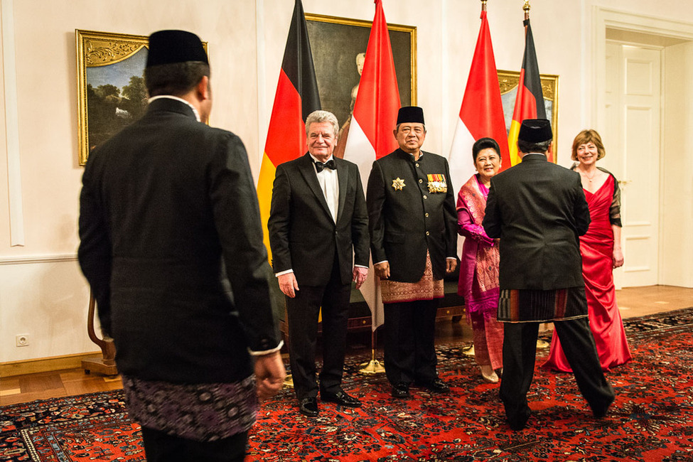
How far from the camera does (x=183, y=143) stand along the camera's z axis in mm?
1309

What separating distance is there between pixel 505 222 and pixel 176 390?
79.0 inches

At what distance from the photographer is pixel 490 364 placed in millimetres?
3699

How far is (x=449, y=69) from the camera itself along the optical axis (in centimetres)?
554

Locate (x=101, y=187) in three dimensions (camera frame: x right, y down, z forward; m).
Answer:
(-0.60, -0.11, 1.41)

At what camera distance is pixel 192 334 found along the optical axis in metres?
1.33

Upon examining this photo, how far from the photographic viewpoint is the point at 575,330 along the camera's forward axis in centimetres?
285

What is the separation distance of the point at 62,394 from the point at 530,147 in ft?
10.3

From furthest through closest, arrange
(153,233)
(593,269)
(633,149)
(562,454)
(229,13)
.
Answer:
(633,149) > (229,13) > (593,269) > (562,454) > (153,233)

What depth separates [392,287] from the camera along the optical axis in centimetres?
339

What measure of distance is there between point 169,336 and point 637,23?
7179 mm

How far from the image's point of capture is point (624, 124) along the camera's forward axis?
7.38 m

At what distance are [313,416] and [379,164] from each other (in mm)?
1498

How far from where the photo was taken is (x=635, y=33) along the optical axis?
690 cm

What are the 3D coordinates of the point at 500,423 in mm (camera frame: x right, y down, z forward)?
(782, 979, 2920)

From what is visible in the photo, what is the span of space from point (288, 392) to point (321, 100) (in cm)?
257

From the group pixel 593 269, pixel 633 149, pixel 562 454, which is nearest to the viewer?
pixel 562 454

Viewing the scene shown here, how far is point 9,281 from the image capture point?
13.3ft

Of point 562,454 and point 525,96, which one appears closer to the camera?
point 562,454

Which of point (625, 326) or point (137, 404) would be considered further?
point (625, 326)

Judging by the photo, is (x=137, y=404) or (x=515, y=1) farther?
(x=515, y=1)

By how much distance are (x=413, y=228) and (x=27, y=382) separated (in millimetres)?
2784

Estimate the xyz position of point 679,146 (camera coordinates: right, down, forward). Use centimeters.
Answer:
(435, -111, 749)
